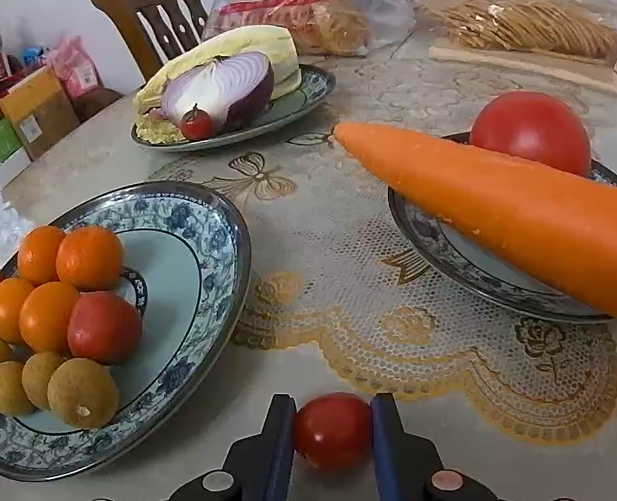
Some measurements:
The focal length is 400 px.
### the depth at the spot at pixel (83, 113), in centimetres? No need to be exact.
149

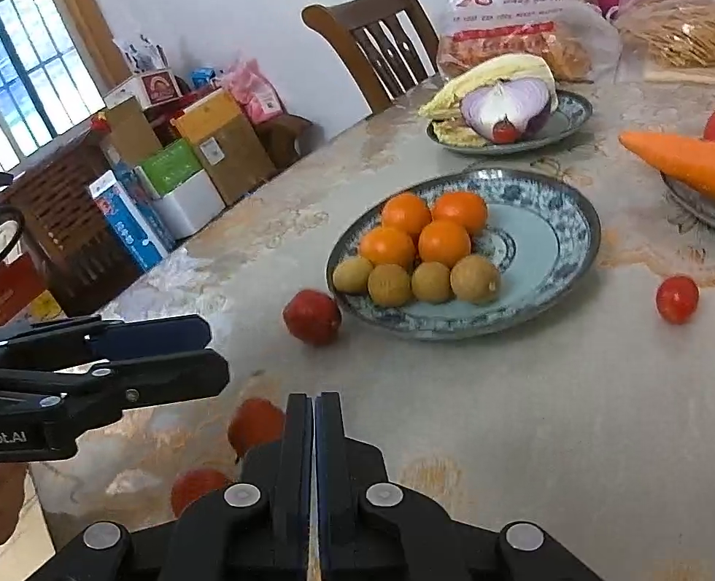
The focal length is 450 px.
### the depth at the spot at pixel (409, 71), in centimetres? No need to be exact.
98

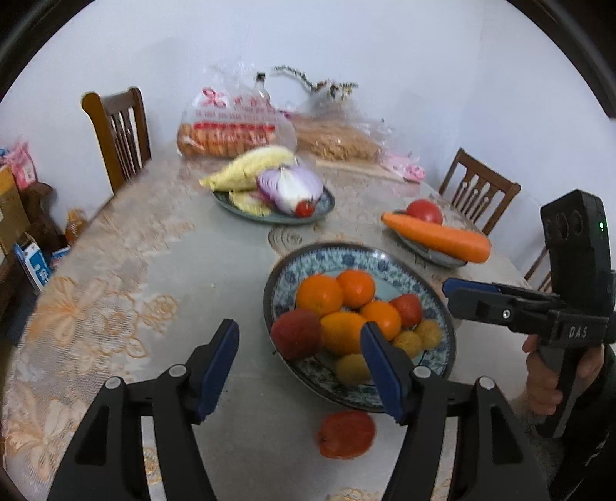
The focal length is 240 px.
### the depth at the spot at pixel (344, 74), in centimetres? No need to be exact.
84

